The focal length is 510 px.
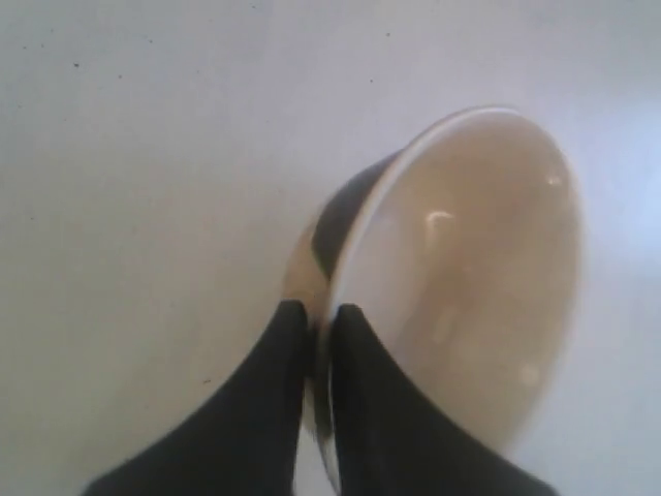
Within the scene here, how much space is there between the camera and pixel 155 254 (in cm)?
17.3

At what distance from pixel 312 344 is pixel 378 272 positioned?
65 millimetres

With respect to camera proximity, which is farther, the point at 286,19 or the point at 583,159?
the point at 583,159

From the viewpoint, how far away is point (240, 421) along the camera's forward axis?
0.248 ft

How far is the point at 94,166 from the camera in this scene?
0.539 ft

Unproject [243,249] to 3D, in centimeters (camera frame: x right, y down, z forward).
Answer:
(-3.2, 0.9, 18.8)

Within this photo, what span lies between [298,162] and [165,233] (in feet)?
0.187

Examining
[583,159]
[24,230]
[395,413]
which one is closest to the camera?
[395,413]

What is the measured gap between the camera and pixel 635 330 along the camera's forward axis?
0.996 ft

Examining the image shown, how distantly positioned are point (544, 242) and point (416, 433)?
12.7 centimetres

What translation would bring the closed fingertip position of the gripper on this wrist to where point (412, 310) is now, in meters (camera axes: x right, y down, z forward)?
(0.030, -0.002, 0.058)

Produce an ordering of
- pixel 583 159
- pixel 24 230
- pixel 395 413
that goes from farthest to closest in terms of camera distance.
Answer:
pixel 583 159
pixel 24 230
pixel 395 413

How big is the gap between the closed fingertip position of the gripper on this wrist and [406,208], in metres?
0.067

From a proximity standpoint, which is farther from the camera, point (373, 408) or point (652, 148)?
point (652, 148)

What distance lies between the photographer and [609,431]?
0.958 feet

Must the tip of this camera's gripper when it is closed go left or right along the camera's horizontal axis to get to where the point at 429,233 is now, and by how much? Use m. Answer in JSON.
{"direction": "right", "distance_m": 0.035}

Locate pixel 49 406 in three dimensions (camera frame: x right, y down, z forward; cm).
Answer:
(-8.7, 5.6, 15.9)

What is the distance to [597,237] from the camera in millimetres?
287

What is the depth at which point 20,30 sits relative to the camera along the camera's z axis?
6.07 inches

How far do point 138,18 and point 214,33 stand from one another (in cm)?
2.5

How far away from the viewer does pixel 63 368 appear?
0.527ft

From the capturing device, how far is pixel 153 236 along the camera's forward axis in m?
0.173

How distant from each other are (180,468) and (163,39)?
5.89 inches

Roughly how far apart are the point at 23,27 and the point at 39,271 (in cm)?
7.4

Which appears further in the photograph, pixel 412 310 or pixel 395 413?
pixel 412 310

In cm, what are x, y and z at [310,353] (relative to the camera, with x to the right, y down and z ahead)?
(-0.4, 2.6, 10.4)

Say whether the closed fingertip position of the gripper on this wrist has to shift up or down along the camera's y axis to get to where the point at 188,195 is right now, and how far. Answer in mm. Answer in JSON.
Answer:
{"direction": "up", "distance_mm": 43}
